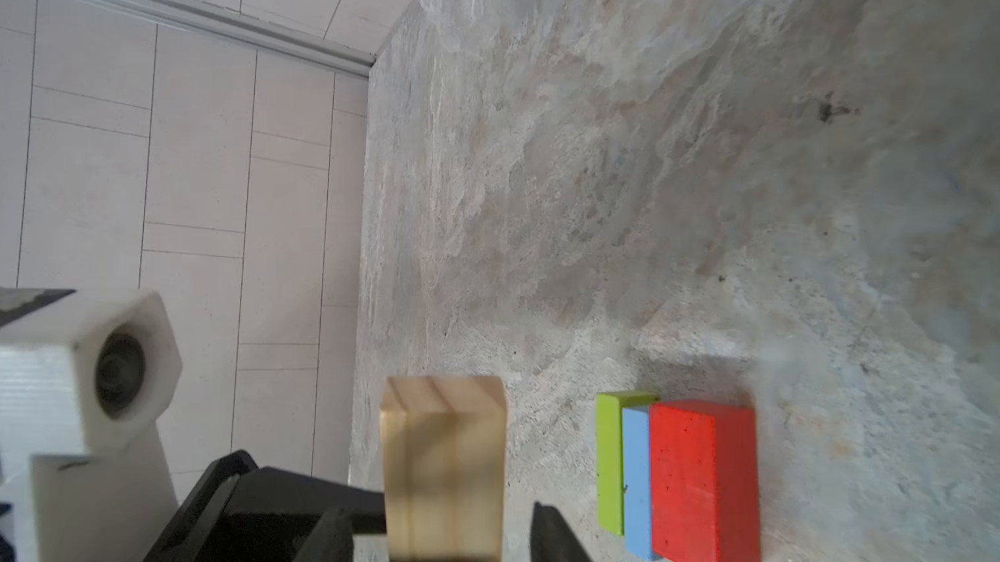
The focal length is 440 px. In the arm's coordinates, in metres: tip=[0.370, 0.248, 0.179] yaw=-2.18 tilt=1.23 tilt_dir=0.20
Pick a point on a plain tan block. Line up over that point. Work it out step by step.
Plain tan block: at (444, 471)
Spot straight below the gripper: (821, 474)
Offset right in the image ≈ -0.005 m
Offset up in the image ≈ 0.011 m
Image right, in the arm's axes = (cos(yaw), sin(yaw)) = (cos(-2.18), sin(-2.18)) = (-0.572, -0.820)
Image up, in the arm's axes = (-sin(yaw), cos(yaw)) = (0.820, -0.572)
Move = offset right × image right + offset up × image up = -0.005 × (-0.572, -0.820) + 0.011 × (0.820, -0.572) = (0.012, -0.002) m
Target = tip + move = (0.370, 0.248) + (0.012, -0.002) = (0.382, 0.246) m
Length of the move = √(0.012² + (-0.002)²) = 0.012 m
Lined up before moving (within 0.02 m)? 0.012 < 0.02, so yes
